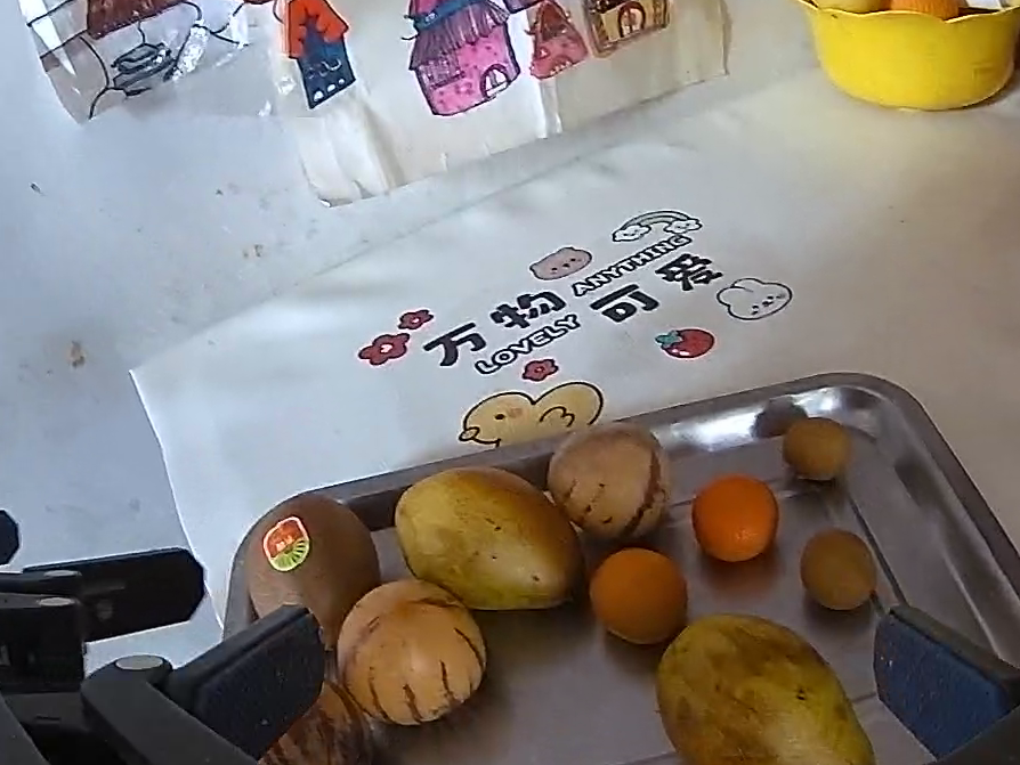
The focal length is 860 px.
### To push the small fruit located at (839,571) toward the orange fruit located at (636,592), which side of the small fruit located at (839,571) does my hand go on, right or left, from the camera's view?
Right

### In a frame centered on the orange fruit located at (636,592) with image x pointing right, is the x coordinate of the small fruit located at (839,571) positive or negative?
Positive

